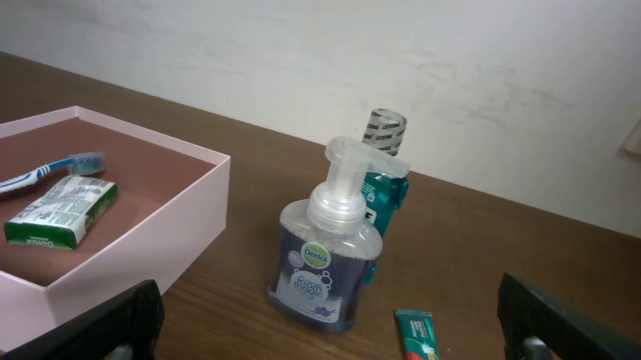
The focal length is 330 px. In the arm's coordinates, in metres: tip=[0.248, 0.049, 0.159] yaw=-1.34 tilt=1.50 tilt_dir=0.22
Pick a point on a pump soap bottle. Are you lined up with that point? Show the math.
Pump soap bottle: at (331, 240)
Going straight down, the gripper lands: below the picture
Error right in the picture ≈ 0.024 m
Error up in the picture ≈ 0.120 m
Picture right, in the arm's axes = (cos(yaw), sin(yaw)) = (cos(-1.34), sin(-1.34)) = (0.229, -0.973)
Picture up, in the arm's axes = (-sin(yaw), cos(yaw)) = (0.973, 0.229)
Move = error right · picture right + error up · picture up = 0.024 · (0.229, -0.973) + 0.120 · (0.973, 0.229) = (0.122, 0.004) m
Target = tip + move = (0.248, 0.049) + (0.122, 0.004) = (0.370, 0.053) m
Length of the move = √(0.122² + 0.004²) = 0.122 m
Lined up (within 0.02 m)? 0.122 ≥ 0.02, so no
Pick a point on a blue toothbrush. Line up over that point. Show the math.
Blue toothbrush: at (85, 164)
Going straight down, the gripper lands: below the picture
Error right in the picture ≈ -0.235 m
Error up in the picture ≈ 0.249 m
Picture right, in the arm's axes = (cos(yaw), sin(yaw)) = (cos(-1.34), sin(-1.34)) = (0.229, -0.973)
Picture up, in the arm's axes = (-sin(yaw), cos(yaw)) = (0.973, 0.229)
Move = error right · picture right + error up · picture up = -0.235 · (0.229, -0.973) + 0.249 · (0.973, 0.229) = (0.188, 0.286) m
Target = tip + move = (0.248, 0.049) + (0.188, 0.286) = (0.436, 0.335) m
Length of the move = √(0.188² + 0.286²) = 0.342 m
Lined up already (within 0.02 m)? 0.342 ≥ 0.02, so no
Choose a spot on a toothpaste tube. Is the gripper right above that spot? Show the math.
Toothpaste tube: at (413, 319)
Going straight down, the gripper lands: below the picture
Error right in the picture ≈ 0.123 m
Error up in the picture ≈ 0.135 m
Picture right, in the arm's axes = (cos(yaw), sin(yaw)) = (cos(-1.34), sin(-1.34)) = (0.229, -0.973)
Picture up, in the arm's axes = (-sin(yaw), cos(yaw)) = (0.973, 0.229)
Move = error right · picture right + error up · picture up = 0.123 · (0.229, -0.973) + 0.135 · (0.973, 0.229) = (0.160, -0.089) m
Target = tip + move = (0.248, 0.049) + (0.160, -0.089) = (0.408, -0.040) m
Length of the move = √(0.160² + (-0.089)²) = 0.183 m
Lined up (within 0.02 m)? 0.183 ≥ 0.02, so no
